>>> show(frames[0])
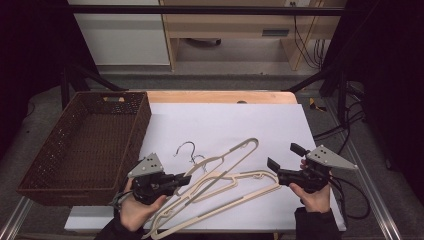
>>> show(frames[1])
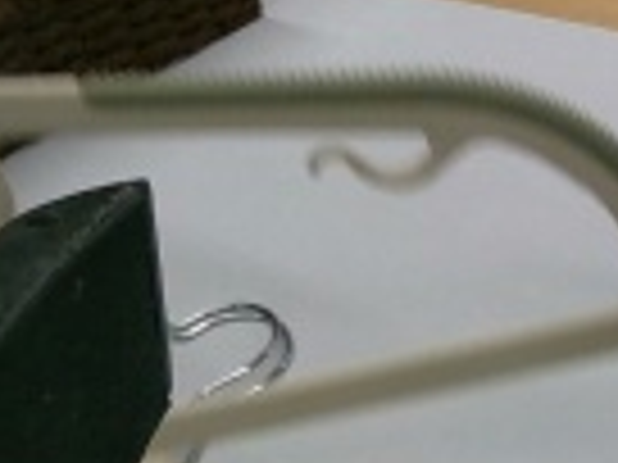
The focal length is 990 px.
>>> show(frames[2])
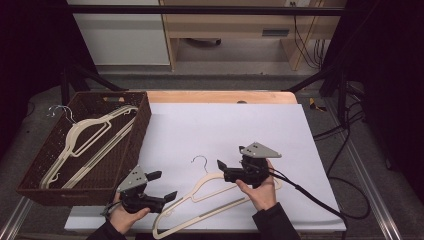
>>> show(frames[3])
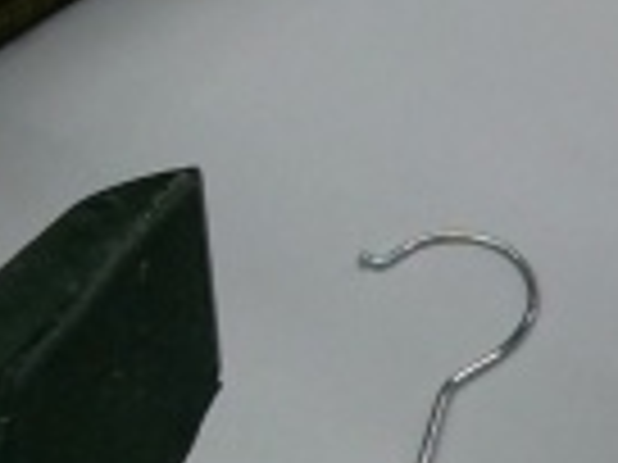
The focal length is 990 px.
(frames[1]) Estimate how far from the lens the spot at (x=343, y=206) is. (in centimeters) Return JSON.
{"estimate_cm": 43.8}
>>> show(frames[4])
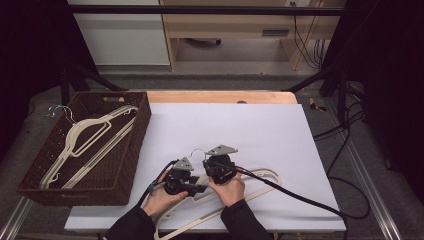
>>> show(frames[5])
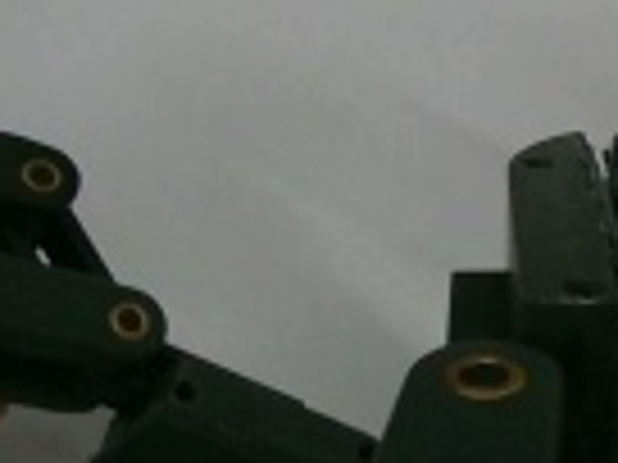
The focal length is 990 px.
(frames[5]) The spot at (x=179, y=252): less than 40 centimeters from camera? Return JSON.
{"estimate": true}
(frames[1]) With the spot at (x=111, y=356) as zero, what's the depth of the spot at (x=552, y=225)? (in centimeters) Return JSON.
{"estimate_cm": 30.5}
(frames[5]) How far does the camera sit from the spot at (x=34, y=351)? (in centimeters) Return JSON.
{"estimate_cm": 12.5}
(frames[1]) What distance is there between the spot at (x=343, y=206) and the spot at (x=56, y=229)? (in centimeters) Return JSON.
{"estimate_cm": 35.2}
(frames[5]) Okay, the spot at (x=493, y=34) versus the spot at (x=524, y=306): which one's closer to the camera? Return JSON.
{"estimate": "spot at (x=524, y=306)"}
